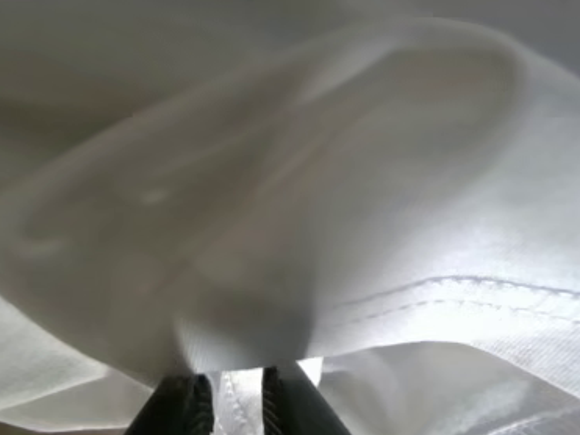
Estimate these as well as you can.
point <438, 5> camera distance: 8.6 centimetres
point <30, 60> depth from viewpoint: 7.1 centimetres
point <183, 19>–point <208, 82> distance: 1.0 centimetres
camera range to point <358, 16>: 8.1 centimetres
